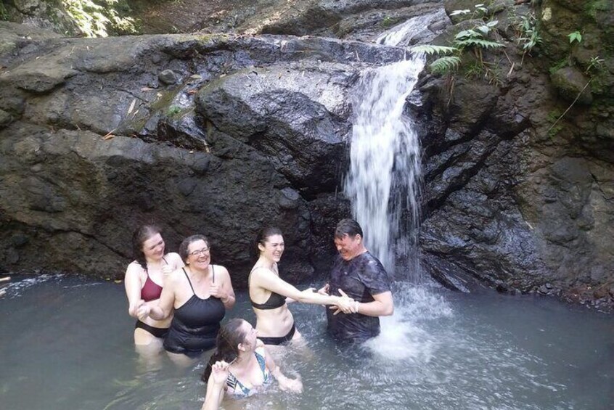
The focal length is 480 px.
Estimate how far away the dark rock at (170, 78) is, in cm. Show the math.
Edge pixels: (157, 77), (179, 77)
True size ≈ 30.5 cm
Size in the image = 179 − 157 = 22 px
Distance from the camera = focal length × true size / size in the image = 480 × 30.5 / 22 = 665.5 cm
